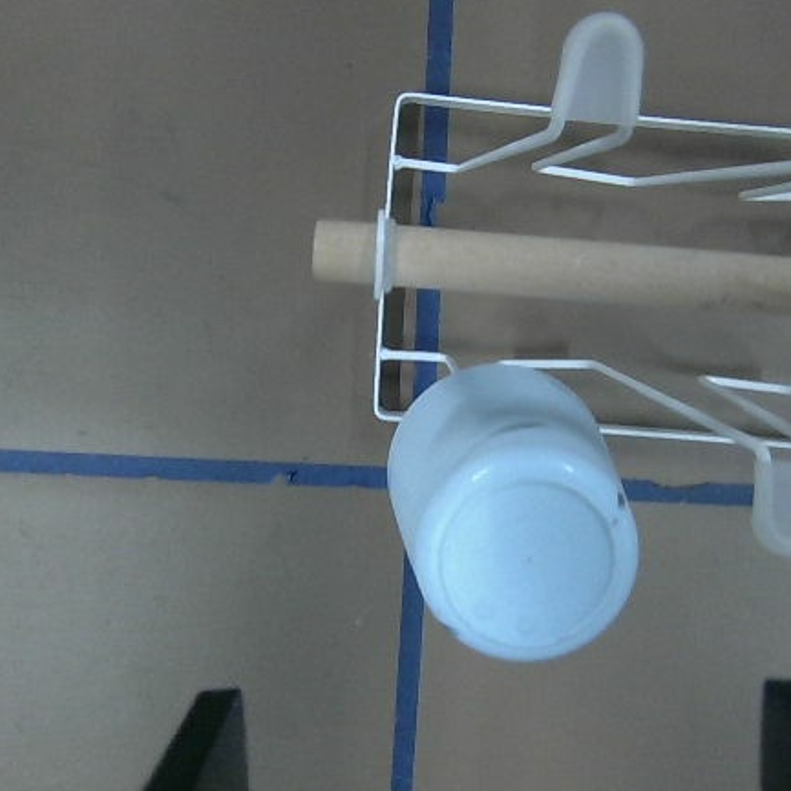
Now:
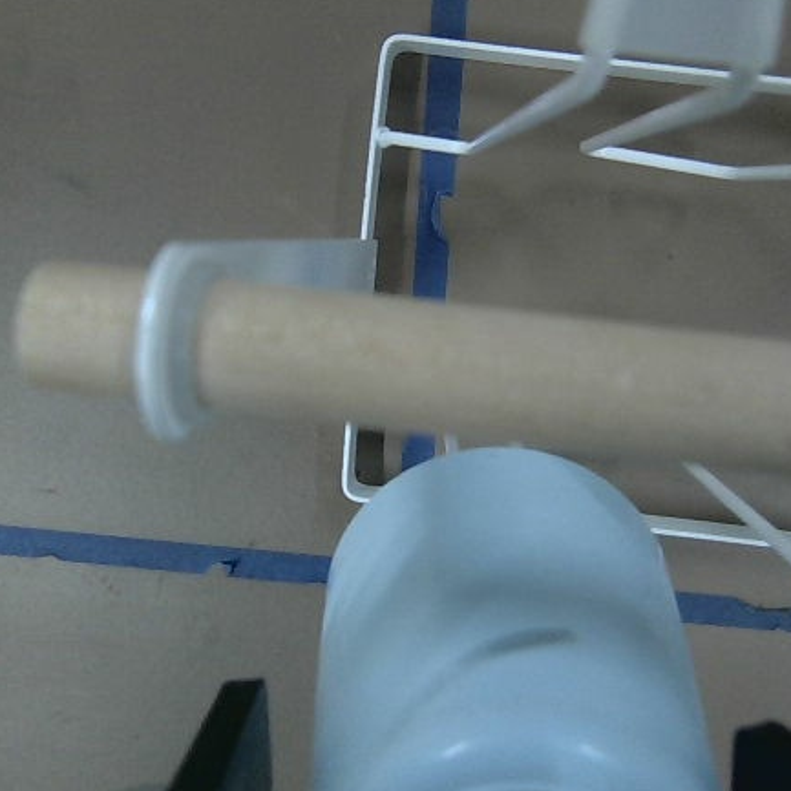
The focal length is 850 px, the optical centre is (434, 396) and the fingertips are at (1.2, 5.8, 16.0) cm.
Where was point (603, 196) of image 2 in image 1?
[548, 201]
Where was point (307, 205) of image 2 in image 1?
[343, 209]
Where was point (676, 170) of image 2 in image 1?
[595, 181]
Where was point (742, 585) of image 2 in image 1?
[656, 471]
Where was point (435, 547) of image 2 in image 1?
[469, 401]
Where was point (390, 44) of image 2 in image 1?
[401, 99]
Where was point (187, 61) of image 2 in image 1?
[253, 112]
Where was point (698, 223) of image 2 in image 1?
[612, 218]
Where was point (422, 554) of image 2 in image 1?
[463, 404]
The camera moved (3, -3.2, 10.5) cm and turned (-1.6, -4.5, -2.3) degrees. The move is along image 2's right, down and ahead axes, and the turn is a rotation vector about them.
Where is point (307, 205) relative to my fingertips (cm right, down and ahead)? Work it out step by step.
Match in image 1: (343, 209)
Lens distortion: small
Without the rotation = (343, 209) rotated by (1.6, 4.5, 2.3) degrees = (418, 183)
Disparity in x = 418 - 307 = 111 px
Pixels from centre = 418 - 434 = -16 px
Depth = (focal length · move right - pixels from centre · move ahead) / disparity = (850 · 3 - (-16) · 10.5) / 111 = (2550 - (-168)) / 111 = 2718 / 111 = 24.5 cm
Right of the camera = (x - centre x) · depth / focal length = (307 - 434) · 24.5 / 850 = -3.7 cm
Down from the camera = (y - centre y) · depth / focal length = (205 - 396) · 24.5 / 850 = -5.5 cm
Offset = (right, down, depth) - fingertips = (-3.7, -5.5, 24.5) - (1.2, 5.8, 16.0) = (-4.9, -11.3, 8.5) cm
If I closed now, would that point be between the fingertips? no
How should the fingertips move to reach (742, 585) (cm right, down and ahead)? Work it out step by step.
Match in image 1: (656, 471)
Lens distortion: small
Without the rotation = (656, 471) rotated by (1.6, 4.5, 2.3) degrees = (726, 459)
Disparity in y = 459 - 585 = -126 px
Pixels from centre = 459 - 396 = 63 px
Depth = (focal length · move down - pixels from centre · move ahead) / disparity = (850 · (-3.2) - 63 · 10.5) / (-126) = (-2720 - 661.5) / (-126) = -3381.5 / (-126) = 26.8 cm
Right of the camera = (x - centre x) · depth / focal length = (742 - 434) · 26.8 / 850 = 9.7 cm
Down from the camera = (y - centre y) · depth / focal length = (585 - 396) · 26.8 / 850 = 6.0 cm
Offset = (right, down, depth) - fingertips = (9.7, 6.0, 26.8) - (1.2, 5.8, 16.0) = (8.5, 0.2, 10.8) cm
If I closed now, would that point be between the fingertips? no
